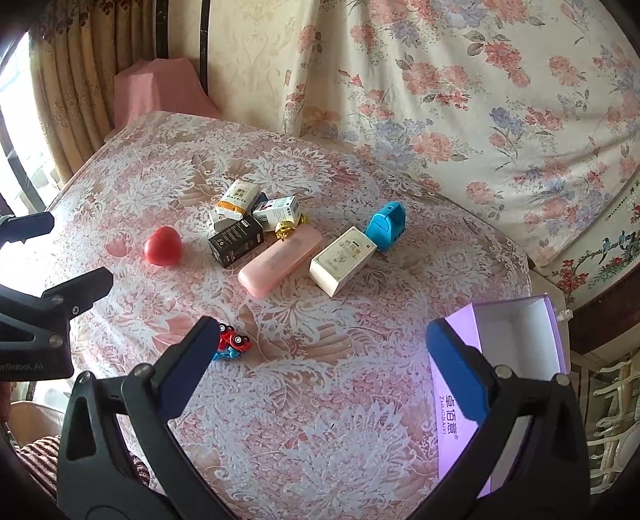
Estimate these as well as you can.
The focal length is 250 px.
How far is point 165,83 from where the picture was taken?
640 mm
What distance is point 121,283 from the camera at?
326 mm
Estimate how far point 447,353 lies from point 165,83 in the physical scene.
1131 mm
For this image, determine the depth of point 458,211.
485 mm
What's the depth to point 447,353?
87 mm
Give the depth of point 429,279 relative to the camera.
384 mm
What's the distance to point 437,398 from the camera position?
268 mm
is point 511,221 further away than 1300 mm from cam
No
